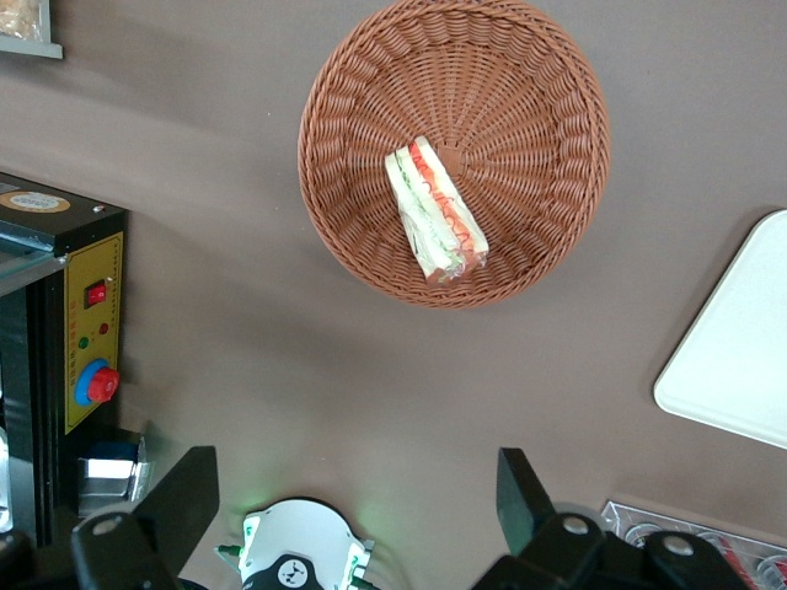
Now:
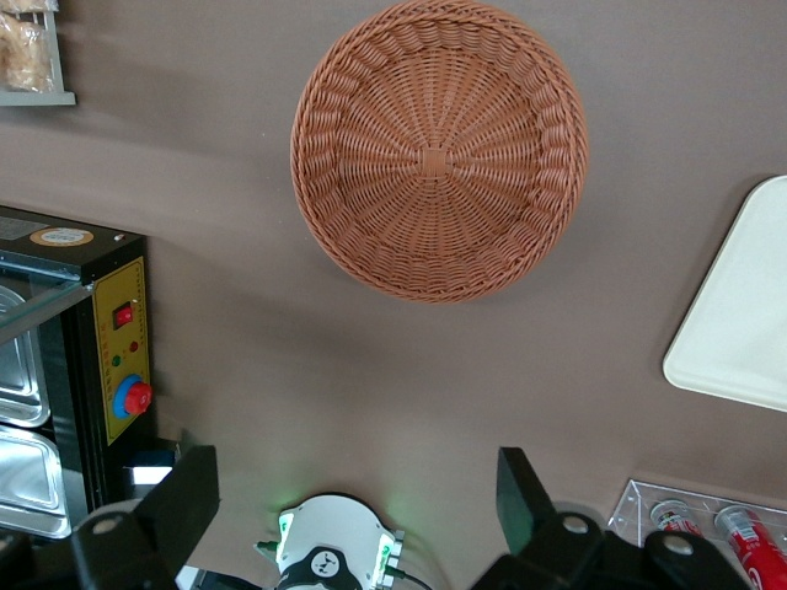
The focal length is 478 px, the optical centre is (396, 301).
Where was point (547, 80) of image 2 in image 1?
[576, 87]
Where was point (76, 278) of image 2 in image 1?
[49, 248]
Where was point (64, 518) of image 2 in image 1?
[6, 510]
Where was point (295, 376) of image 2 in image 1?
[276, 373]
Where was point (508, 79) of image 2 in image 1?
[533, 83]
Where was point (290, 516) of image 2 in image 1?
[257, 520]
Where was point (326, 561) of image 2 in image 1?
[294, 570]
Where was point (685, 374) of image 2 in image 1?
[675, 399]
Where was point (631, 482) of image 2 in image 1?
[610, 503]
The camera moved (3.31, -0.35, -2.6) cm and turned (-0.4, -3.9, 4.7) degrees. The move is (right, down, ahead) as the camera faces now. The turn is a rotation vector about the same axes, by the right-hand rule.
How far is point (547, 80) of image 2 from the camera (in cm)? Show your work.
In image 1: (576, 87)
Lens distortion: small
With the camera's turn undone = (576, 87) rotated by (0.4, 3.9, -4.7) degrees = (596, 61)
Parallax in x = 596 − 547 = 49 px
Pixels from centre = 596 − 396 = 200 px
Depth = (focal length × move right − pixels from centre × move ahead) / parallax = (478 × 3.31 − 200 × (-2.6)) / 49 = (1582.18 − (-520)) / 49 = 2102.18 / 49 = 42.9 cm
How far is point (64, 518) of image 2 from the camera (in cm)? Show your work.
In image 1: (6, 510)
Lens distortion: small
With the camera's turn undone = (6, 510) rotated by (0.4, 3.9, -4.7) degrees = (75, 524)
Parallax in x = 75 − 64 = 11 px
Pixels from centre = 75 − 396 = -321 px
Depth = (focal length × move right − pixels from centre × move ahead) / parallax = (478 × 3.31 − (-321) × (-2.6)) / 11 = (1582.18 − 834.6) / 11 = 747.58 / 11 = 68.0 cm
